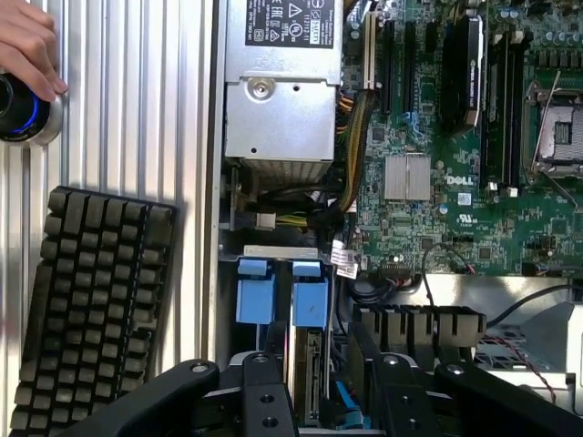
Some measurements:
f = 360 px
### If I'm looking through this camera, how far away is the spot at pixel (529, 259)? Reply in plain English.
Somewhere near 0.35 m.

### Which object, the spot at pixel (160, 169) or the upright disk at pixel (310, 375), has more distance to the camera? Reply in plain English.
The spot at pixel (160, 169).

### Out of the spot at pixel (525, 49) and the spot at pixel (287, 16), which one is the farther away? Reply in plain English.
The more distant is the spot at pixel (525, 49).

